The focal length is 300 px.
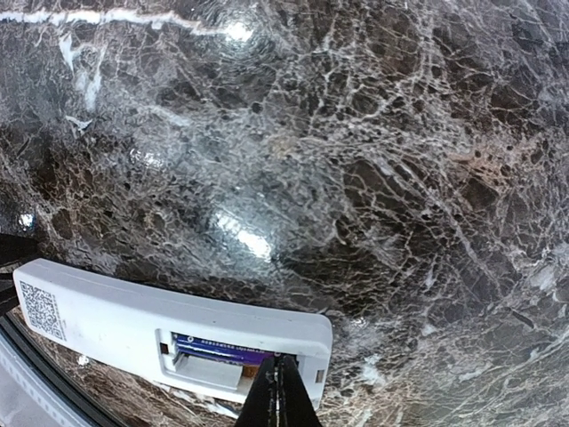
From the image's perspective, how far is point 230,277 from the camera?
0.360 ft

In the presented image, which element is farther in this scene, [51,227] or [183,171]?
[51,227]

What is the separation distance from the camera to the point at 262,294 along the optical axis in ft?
0.36

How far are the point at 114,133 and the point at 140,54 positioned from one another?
0.03 m

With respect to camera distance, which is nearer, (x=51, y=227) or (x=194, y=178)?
(x=194, y=178)

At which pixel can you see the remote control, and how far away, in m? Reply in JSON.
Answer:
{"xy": [116, 316], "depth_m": 0.098}

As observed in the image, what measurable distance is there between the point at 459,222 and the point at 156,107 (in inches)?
4.34

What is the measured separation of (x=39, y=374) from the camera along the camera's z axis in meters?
0.18

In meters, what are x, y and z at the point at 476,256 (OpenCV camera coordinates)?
(0.069, 0.014, 0.088)

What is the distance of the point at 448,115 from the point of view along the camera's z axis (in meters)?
0.08

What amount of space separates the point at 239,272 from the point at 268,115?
0.182ft

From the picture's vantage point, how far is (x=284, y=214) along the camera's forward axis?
0.324 ft

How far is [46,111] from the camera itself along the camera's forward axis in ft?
0.36

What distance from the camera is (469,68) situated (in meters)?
0.07

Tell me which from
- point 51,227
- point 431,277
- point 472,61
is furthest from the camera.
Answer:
point 51,227

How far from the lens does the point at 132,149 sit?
0.10 metres

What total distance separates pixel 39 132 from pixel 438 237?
177 mm

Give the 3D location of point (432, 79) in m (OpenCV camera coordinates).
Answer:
(0.047, -0.041, 0.077)
